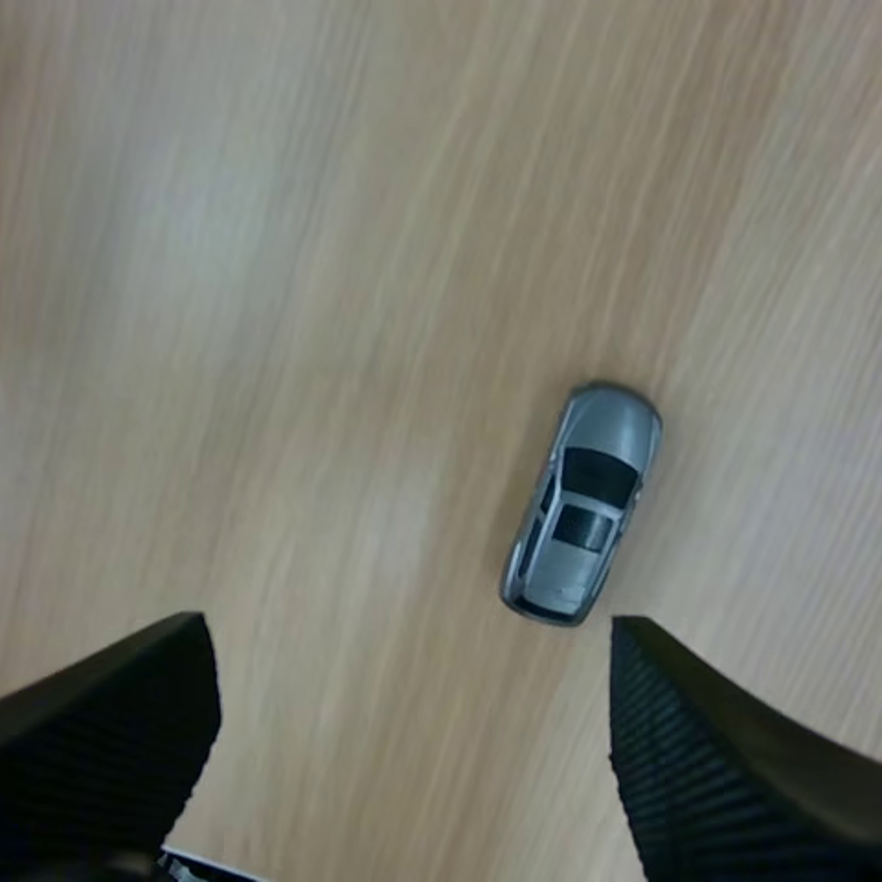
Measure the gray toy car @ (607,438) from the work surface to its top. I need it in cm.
2.2 centimetres

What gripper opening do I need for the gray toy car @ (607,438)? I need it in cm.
2.4 centimetres

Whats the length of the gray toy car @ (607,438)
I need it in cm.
6.4 centimetres

